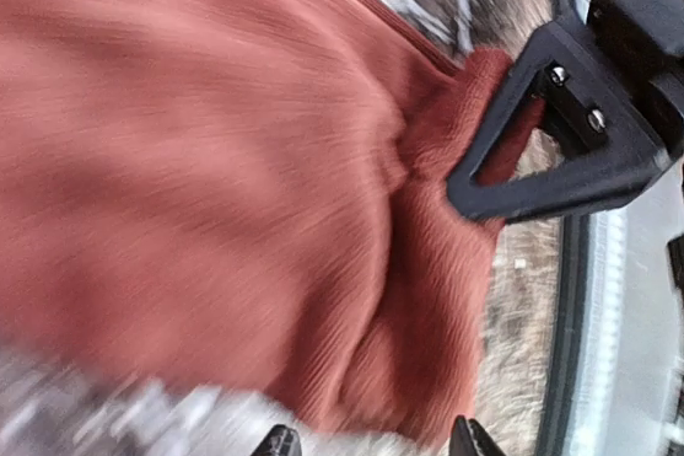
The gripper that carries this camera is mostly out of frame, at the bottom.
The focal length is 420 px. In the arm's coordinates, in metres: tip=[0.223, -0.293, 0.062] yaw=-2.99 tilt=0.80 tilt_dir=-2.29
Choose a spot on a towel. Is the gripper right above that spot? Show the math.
Towel: at (225, 139)
Going straight down, the gripper lands at: (292, 394)
Error right in the image ≈ -0.021 m
Error up in the image ≈ 0.080 m
Image right, in the arm's axes = (cos(yaw), sin(yaw)) = (cos(-2.99), sin(-2.99)) = (-0.989, -0.151)
Image up, in the arm's axes = (-sin(yaw), cos(yaw)) = (0.151, -0.989)
Move = error right * image right + error up * image up = -0.021 * (-0.989, -0.151) + 0.080 * (0.151, -0.989) = (0.033, -0.076) m
Goal = tip + move = (0.223, -0.293) + (0.033, -0.076) = (0.256, -0.369) m
Distance to move = sqrt(0.033^2 + (-0.076)^2) = 0.083 m
Lined up (within 0.02 m)? 0.083 >= 0.02, so no
